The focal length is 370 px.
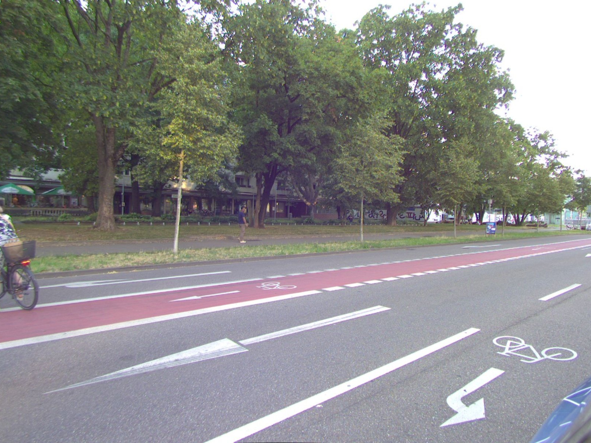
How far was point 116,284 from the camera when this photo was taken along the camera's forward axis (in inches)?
306

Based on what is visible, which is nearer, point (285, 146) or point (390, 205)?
point (285, 146)

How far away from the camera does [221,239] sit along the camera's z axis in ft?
59.0

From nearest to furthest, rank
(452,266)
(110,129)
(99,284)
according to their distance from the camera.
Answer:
(99,284), (452,266), (110,129)

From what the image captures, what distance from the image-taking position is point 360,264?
38.0 feet

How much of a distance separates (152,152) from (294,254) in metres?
6.13

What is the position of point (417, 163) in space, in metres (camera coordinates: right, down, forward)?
(9.05, -4.19, 27.71)

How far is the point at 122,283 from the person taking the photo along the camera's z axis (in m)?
7.87

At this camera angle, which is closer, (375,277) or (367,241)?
(375,277)

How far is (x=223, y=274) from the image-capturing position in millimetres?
9270

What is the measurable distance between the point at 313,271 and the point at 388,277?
6.57 ft

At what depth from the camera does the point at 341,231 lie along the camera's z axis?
2528 cm

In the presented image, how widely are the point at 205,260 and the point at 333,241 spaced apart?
9454 mm

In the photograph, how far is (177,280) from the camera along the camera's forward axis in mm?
8376

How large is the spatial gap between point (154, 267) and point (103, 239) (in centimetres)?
625

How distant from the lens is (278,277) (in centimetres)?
892

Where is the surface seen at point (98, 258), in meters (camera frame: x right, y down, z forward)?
(-5.94, 1.07, 10.82)

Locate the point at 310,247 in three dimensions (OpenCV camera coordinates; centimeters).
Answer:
(62, 105, 1576)

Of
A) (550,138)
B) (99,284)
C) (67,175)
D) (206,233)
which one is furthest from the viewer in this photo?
(550,138)

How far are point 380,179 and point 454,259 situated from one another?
5.73m

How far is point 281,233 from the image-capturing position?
21.5 m

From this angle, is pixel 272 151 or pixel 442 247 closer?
pixel 272 151

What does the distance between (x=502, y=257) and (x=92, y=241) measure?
1621cm
